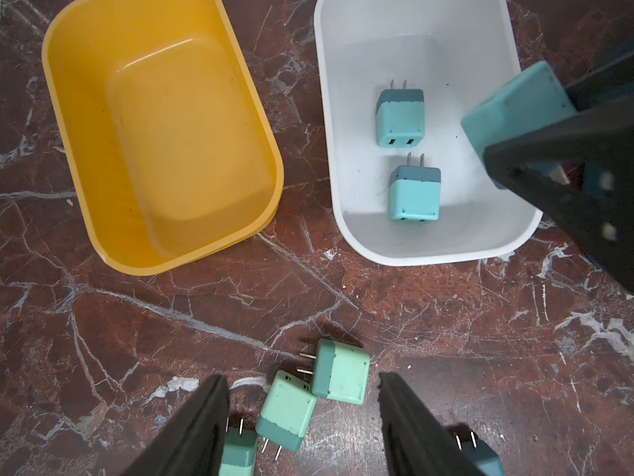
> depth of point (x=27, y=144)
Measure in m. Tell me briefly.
In this image, the depth of point (x=27, y=144) is roughly 0.275 m.
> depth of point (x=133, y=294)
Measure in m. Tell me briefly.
In this image, the depth of point (x=133, y=294) is roughly 0.259 m.
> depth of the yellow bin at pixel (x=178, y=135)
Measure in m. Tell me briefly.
In this image, the depth of the yellow bin at pixel (x=178, y=135) is roughly 0.276 m.
